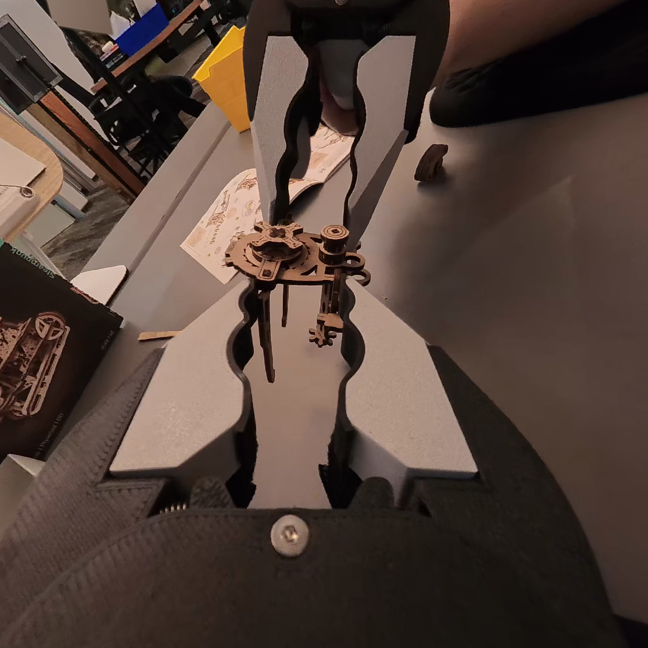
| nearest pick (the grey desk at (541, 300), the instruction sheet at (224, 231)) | the grey desk |
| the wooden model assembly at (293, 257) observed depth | 15cm |
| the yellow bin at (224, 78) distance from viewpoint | 46cm |
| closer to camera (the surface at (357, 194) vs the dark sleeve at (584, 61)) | the surface at (357, 194) |
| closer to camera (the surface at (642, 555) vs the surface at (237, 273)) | the surface at (642, 555) |
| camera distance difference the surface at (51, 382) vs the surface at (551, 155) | 6cm |
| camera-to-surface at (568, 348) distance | 17cm |
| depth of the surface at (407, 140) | 17cm |
